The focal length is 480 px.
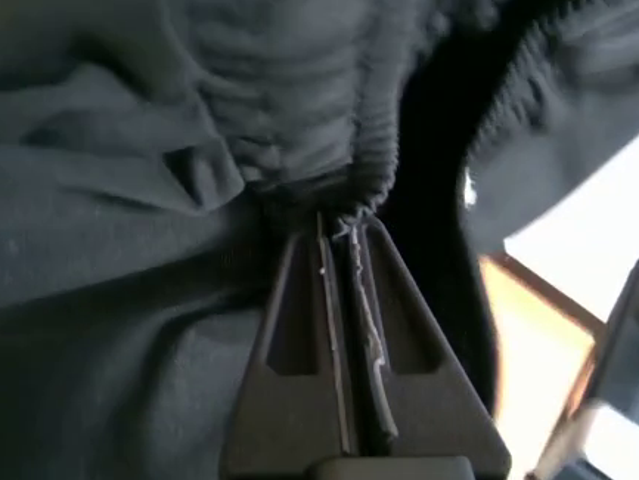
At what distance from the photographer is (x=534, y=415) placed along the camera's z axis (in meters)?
1.349

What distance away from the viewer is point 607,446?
1.291ft

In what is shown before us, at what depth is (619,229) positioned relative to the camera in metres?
1.254

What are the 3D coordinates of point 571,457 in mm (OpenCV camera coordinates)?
(202, 174, 389)

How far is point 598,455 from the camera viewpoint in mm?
389

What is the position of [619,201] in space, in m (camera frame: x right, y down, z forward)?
(0.733, -0.094, 1.210)

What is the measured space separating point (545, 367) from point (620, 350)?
3.577 ft

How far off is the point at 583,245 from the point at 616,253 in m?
0.078

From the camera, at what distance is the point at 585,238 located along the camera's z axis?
132.4cm

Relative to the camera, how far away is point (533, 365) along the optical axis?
1428 mm

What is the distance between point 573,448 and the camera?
393mm

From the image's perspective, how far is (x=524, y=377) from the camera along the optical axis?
4.607ft

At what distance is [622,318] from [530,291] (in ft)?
3.748

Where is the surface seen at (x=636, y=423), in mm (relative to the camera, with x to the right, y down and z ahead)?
(266, 154, 410)

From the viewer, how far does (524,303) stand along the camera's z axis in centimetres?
153.7
